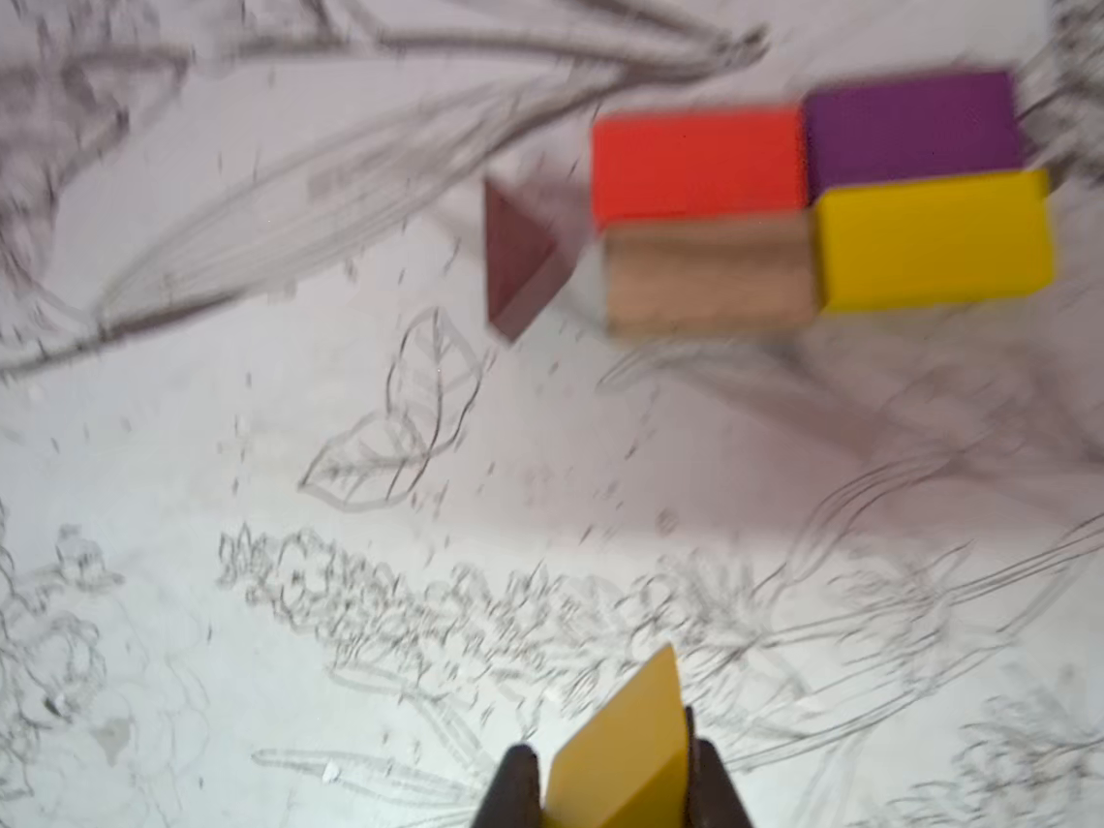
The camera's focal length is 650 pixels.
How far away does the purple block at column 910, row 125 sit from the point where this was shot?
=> 186 mm.
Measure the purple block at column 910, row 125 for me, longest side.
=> 59 mm.
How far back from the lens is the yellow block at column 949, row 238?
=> 182 mm.
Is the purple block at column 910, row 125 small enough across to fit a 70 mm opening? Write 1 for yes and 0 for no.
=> 1
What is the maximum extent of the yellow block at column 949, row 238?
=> 62 mm.
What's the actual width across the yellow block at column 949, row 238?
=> 33 mm.
